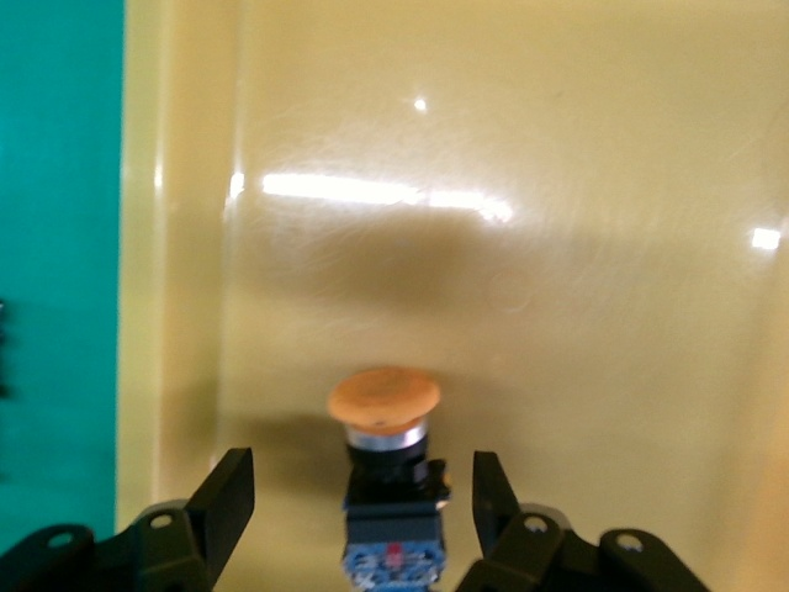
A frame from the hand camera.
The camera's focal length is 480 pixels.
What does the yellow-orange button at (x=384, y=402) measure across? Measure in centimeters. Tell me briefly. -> Measured across, the yellow-orange button at (x=384, y=402) comes to 4 centimeters.
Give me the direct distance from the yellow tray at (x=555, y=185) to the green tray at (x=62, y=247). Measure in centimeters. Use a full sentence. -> The vector from the yellow tray at (x=555, y=185) to the green tray at (x=62, y=247) has a length of 19 centimeters.
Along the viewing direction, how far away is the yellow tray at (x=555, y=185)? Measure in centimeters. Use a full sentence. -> In camera coordinates, the yellow tray at (x=555, y=185) has a depth of 17 centimeters.
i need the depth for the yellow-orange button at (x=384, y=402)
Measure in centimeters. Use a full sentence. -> Looking through the camera, the yellow-orange button at (x=384, y=402) is about 16 centimeters away.
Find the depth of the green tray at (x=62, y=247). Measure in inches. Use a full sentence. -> The camera is separated from the green tray at (x=62, y=247) by 7 inches.
